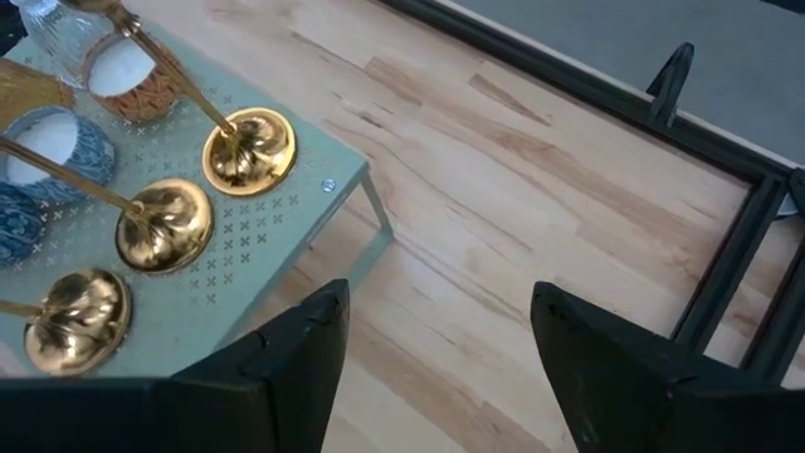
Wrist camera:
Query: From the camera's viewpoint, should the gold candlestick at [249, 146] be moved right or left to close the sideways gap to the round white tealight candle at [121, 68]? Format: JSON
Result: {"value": "left"}
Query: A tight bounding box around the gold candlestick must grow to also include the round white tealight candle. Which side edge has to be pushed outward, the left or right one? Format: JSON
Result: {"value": "left"}
